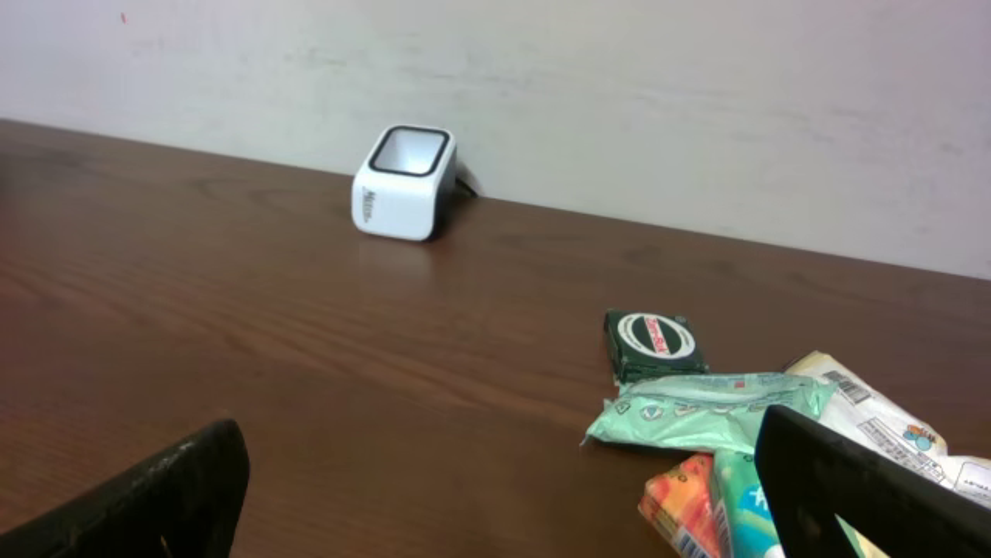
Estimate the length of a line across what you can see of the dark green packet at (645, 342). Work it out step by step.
Actual size ≈ 6.2 cm
Endpoints: (608, 347), (692, 336)
Size in the image = sqrt((692 - 608)^2 + (347 - 336)^2) = 85 px
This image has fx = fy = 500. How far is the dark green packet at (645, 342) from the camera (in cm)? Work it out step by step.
Distance = focal length * actual size / size in the image = 500 * 6.2 / 85 = 36.5 cm
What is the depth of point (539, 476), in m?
0.287
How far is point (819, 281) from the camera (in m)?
0.502
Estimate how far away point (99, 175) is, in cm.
62.0
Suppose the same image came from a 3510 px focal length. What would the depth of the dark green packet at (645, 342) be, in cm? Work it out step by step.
Distance = focal length * actual size / size in the image = 3510 * 6.2 / 85 = 256.0 cm
